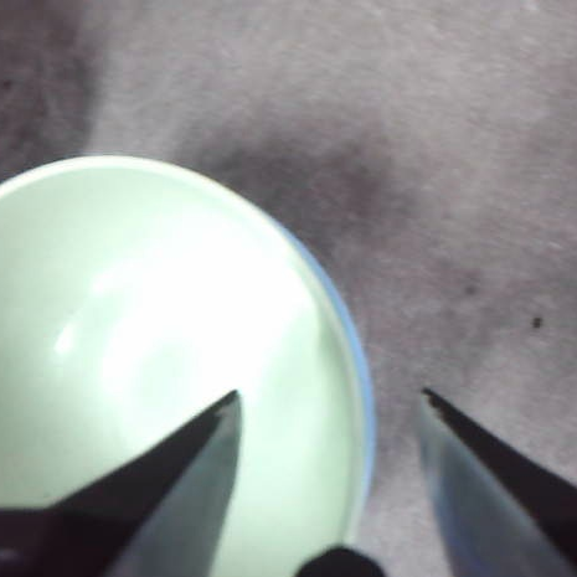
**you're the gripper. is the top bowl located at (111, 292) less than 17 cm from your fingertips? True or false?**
true

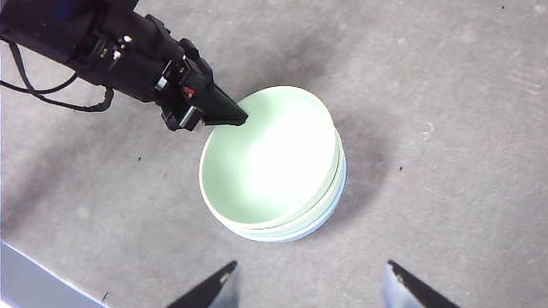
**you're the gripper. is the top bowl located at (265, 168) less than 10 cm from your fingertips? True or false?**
false

